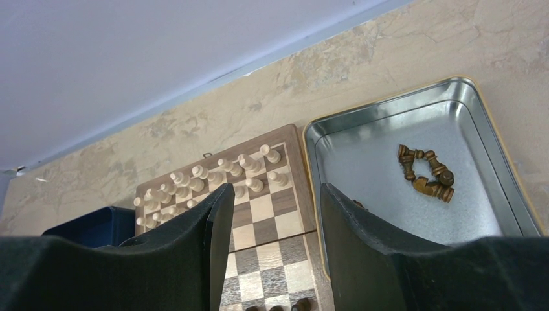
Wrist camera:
(1) Along the gripper's pointing direction, how far is the fingertip plane from the silver metal tray @ (431, 119), in mm? No need to be exact. Use a full sentence.
Solution: The fingertips would draw level with the silver metal tray @ (431, 119) after a forward move of 158 millimetres.
(2) Is the silver metal tray @ (431, 119) left or right of the gripper, and by how much, in mm? No need to be exact. Use a full sentence.
Solution: Compared with the fingertips, the silver metal tray @ (431, 119) sits off to the side by 178 millimetres to the right.
